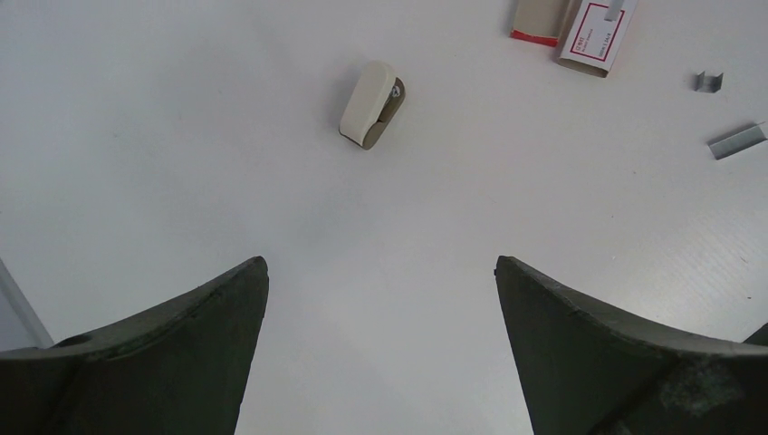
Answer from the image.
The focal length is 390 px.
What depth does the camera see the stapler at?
Its depth is about 29.7 centimeters.
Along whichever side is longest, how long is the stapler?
6.2 centimeters, roughly.
